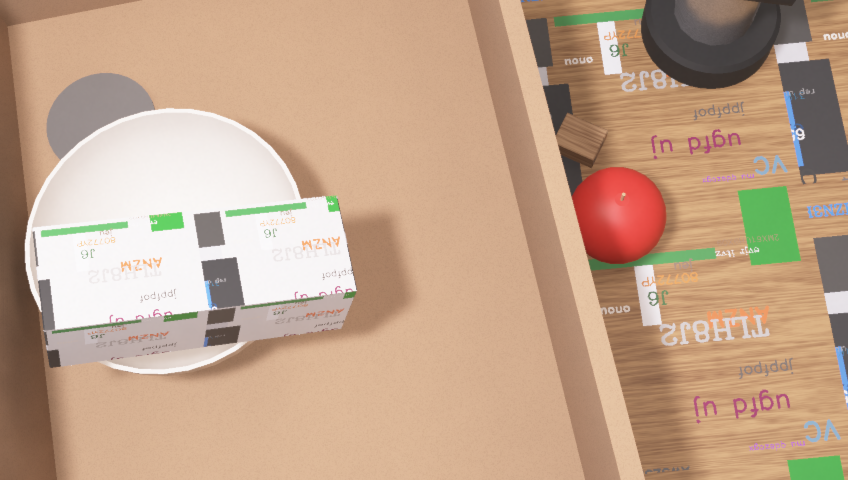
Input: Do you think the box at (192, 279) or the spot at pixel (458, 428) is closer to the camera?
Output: the box at (192, 279)
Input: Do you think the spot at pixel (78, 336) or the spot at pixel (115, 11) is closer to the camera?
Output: the spot at pixel (78, 336)
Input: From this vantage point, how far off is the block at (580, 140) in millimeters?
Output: 998 millimeters
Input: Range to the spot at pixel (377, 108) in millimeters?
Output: 1027 millimeters
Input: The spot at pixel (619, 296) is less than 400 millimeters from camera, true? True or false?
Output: false
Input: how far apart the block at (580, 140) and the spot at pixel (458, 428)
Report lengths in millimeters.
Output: 240 millimeters
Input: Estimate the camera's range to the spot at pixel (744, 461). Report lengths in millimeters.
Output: 930 millimeters
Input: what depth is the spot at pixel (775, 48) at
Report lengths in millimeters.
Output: 1038 millimeters
